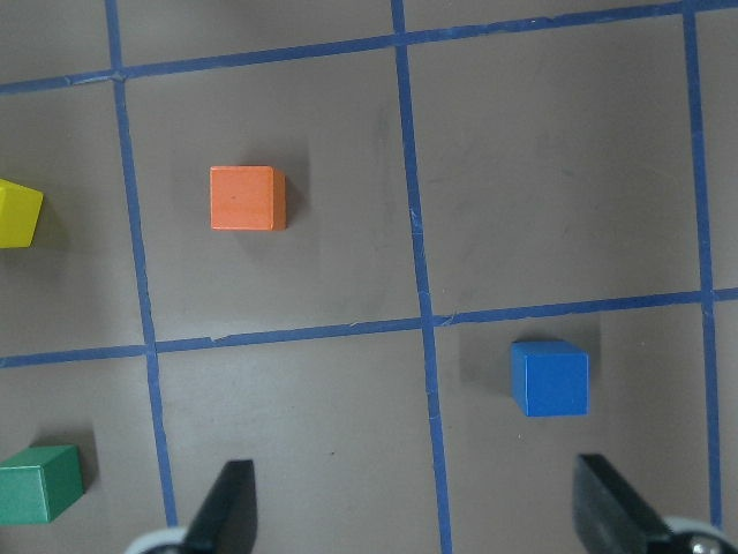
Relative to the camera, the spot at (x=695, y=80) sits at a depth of 17 inches.
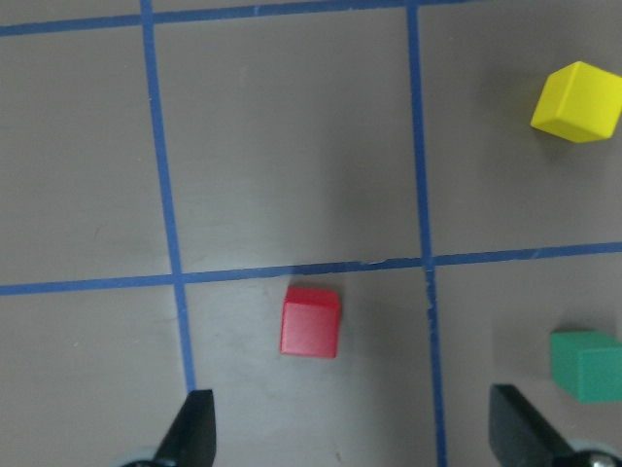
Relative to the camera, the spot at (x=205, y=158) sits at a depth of 16 inches.
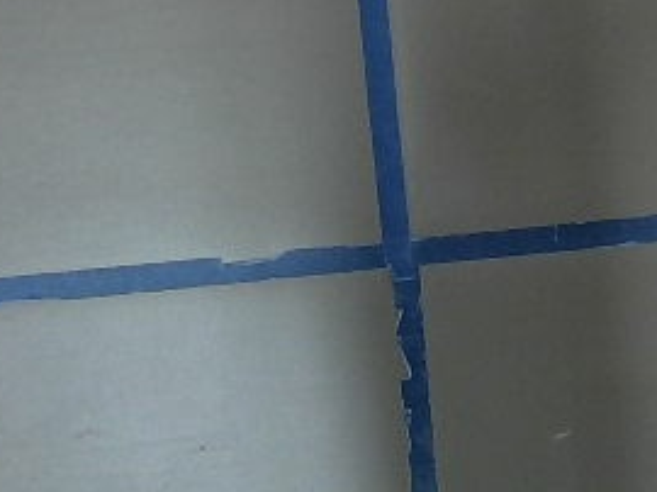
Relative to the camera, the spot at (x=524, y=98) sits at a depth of 15 inches.
